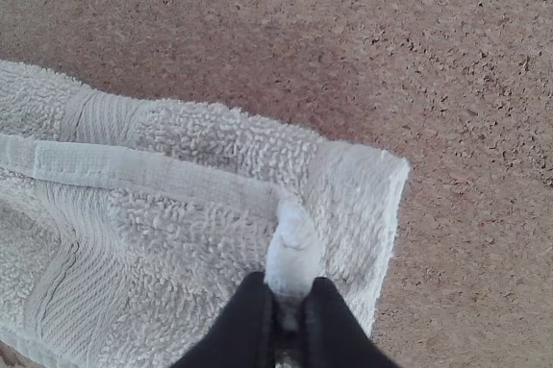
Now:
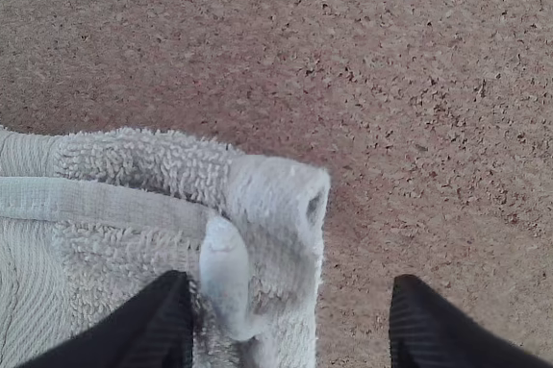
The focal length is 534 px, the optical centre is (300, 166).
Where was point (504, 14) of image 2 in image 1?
[545, 0]
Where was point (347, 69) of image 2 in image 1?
[408, 40]
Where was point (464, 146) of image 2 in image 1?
[509, 113]
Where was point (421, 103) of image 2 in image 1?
[473, 73]
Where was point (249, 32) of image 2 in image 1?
[322, 4]
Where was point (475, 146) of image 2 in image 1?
[519, 114]
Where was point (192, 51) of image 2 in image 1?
[269, 18]
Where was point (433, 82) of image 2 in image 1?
[483, 55]
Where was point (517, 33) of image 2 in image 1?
out of view
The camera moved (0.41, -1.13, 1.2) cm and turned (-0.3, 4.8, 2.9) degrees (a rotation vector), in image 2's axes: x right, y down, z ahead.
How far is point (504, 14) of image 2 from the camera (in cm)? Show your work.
Same point in image 1: (545, 0)
Lens distortion: too large to triangulate
Estimated depth ≈ 10.6 cm
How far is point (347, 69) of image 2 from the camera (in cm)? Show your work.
Same point in image 1: (408, 40)
Lens distortion: too large to triangulate
Estimated depth ≈ 11.3 cm
